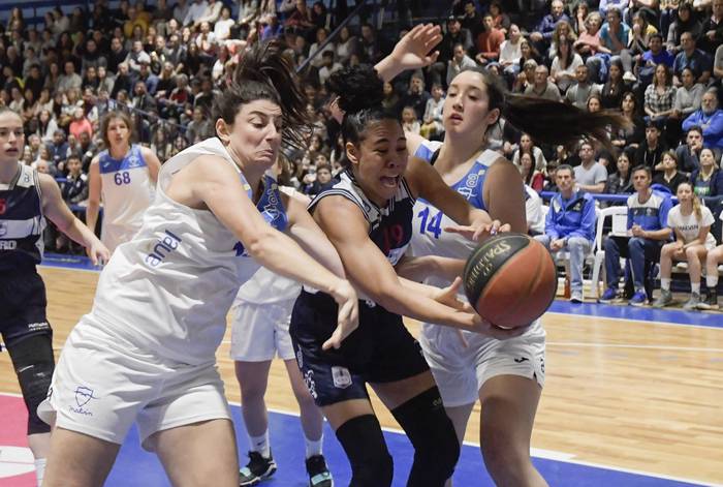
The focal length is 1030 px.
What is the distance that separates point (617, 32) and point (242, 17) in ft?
24.9

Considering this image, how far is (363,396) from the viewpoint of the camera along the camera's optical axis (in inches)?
132

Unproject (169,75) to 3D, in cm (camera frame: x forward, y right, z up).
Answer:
(1791, -334, 292)

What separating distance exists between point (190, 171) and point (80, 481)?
2.97 feet

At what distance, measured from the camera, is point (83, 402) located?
2.86 metres

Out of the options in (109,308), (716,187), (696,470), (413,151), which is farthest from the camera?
(716,187)

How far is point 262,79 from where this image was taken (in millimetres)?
3340

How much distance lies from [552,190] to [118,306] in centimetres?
981

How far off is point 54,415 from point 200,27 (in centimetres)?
1620

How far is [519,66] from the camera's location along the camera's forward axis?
13.6 metres

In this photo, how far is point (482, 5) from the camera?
1546 cm

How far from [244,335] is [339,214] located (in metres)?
1.62

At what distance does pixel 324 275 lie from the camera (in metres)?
2.59

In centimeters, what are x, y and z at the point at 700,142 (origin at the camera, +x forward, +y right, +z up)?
(1134, 375, 112)

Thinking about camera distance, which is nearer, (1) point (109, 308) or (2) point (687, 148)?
(1) point (109, 308)

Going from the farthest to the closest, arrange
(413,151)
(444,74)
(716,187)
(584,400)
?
(444,74), (716,187), (584,400), (413,151)

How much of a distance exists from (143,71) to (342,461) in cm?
1437

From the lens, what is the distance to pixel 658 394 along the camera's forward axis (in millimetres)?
6578

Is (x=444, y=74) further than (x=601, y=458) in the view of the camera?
Yes

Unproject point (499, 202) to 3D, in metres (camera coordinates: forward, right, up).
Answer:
(3.69, 0.50, 0.15)

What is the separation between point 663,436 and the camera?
551 cm

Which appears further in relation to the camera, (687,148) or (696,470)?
(687,148)

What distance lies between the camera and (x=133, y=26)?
19.9 metres
